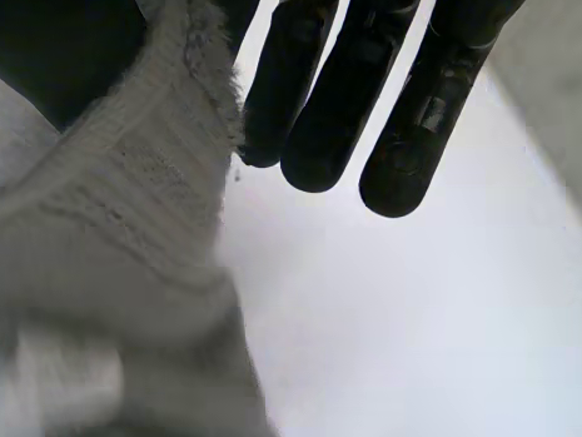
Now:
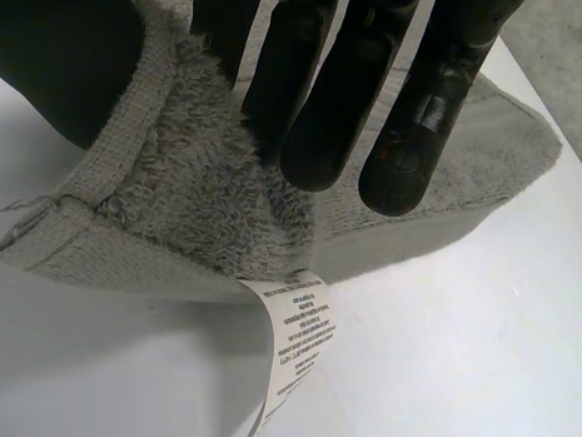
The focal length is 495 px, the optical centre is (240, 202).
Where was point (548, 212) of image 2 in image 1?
[523, 257]
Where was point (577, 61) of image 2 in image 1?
[567, 109]
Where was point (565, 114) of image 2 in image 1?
[557, 155]
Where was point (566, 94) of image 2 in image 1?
[558, 137]
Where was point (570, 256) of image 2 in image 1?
[538, 297]
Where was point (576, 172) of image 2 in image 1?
[563, 211]
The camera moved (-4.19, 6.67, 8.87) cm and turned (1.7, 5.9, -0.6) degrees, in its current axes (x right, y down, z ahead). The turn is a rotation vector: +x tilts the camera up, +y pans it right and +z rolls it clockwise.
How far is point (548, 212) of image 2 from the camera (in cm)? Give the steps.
Match in image 1: (523, 257)
Lens distortion: small
Corrected for the turn = (523, 257) rotated by (-1.7, -5.9, 0.6) degrees = (459, 271)
Disparity in x = 459 - 548 = -89 px
Pixels from centre = 459 - 240 = 219 px
Depth = (focal length · move right - pixels from centre · move ahead) / disparity = (495 · (-4.19) - 219 · 8.87) / (-89) = (-2074.05 - 1942.53) / (-89) = -4016.58 / (-89) = 45.1 cm
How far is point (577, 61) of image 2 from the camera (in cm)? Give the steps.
Match in image 1: (567, 109)
Lens distortion: small
Corrected for the turn = (567, 109) rotated by (-1.7, -5.9, 0.6) degrees = (498, 132)
Disparity in x = 498 - 577 = -79 px
Pixels from centre = 498 - 240 = 258 px
Depth = (focal length · move right - pixels from centre · move ahead) / disparity = (495 · (-4.19) - 258 · 8.87) / (-79) = (-2074.05 - 2288.46) / (-79) = -4362.51 / (-79) = 55.2 cm
